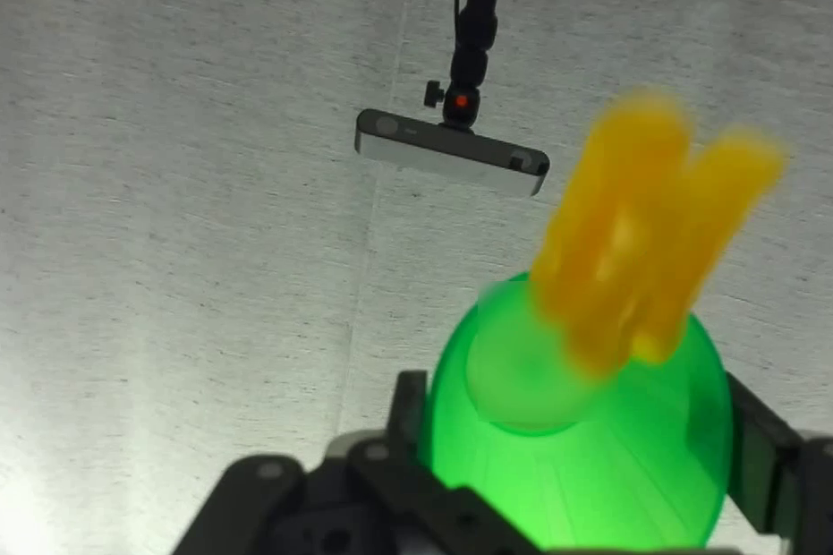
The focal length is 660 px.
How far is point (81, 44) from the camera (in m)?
1.05
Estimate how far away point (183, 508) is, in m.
1.31
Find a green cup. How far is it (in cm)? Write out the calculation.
Location: (593, 456)
Edges: (432, 387), (730, 459)
Span in pixels = √((730 − 432)² + (459 − 387)²) = 307 px
Actual span ≈ 6.8 cm
Depth = focal length × actual span / span in pixels = 660 × 6.8 / 307 = 14.6 cm
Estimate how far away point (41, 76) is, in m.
1.08
